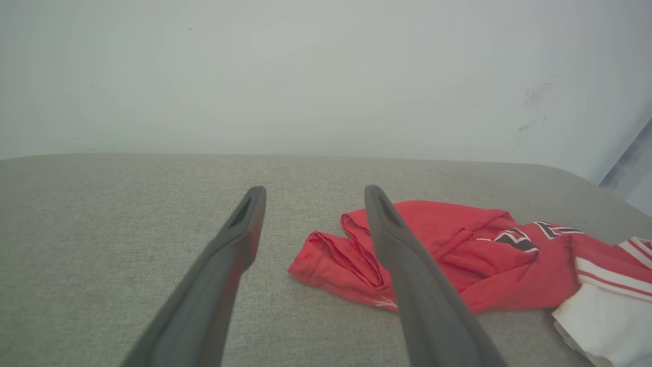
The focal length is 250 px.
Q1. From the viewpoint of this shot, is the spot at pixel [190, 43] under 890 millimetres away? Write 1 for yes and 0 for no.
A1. 1

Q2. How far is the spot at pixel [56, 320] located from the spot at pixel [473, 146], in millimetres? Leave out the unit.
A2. 832

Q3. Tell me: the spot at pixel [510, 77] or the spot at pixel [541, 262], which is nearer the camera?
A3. spot at pixel [541, 262]

